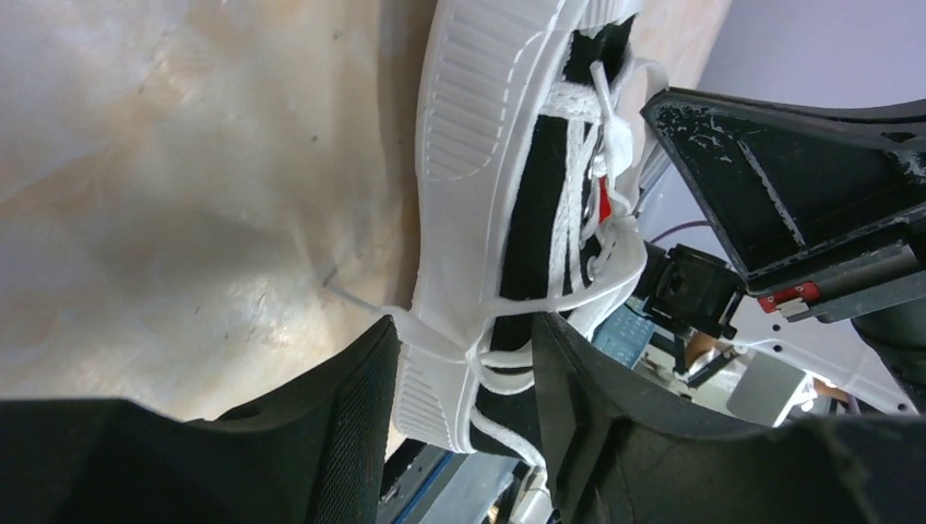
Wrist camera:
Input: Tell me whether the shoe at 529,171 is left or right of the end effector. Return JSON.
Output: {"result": "right"}
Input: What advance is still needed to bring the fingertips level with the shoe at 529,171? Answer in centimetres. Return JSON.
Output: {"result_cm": 1.9}
